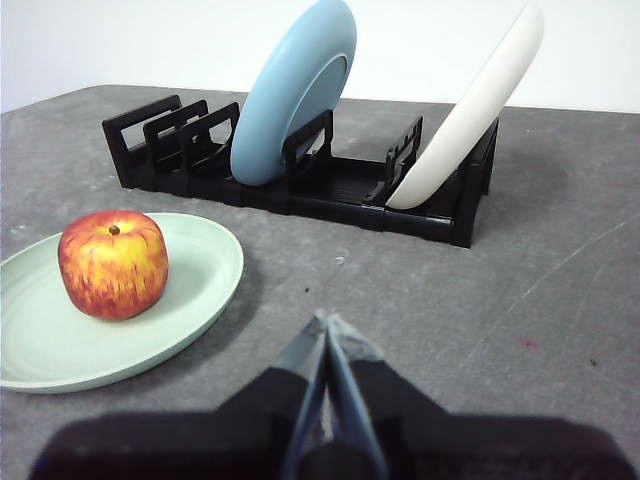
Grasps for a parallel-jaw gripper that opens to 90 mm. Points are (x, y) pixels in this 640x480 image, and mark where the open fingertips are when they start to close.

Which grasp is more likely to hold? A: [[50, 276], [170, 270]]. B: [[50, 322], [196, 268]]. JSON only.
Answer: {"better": "A", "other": "slips"}

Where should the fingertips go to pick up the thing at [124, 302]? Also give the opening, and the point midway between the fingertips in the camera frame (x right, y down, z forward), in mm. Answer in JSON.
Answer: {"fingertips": [[45, 287], [181, 243]], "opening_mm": 90, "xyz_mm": [-148, 18, 318]}

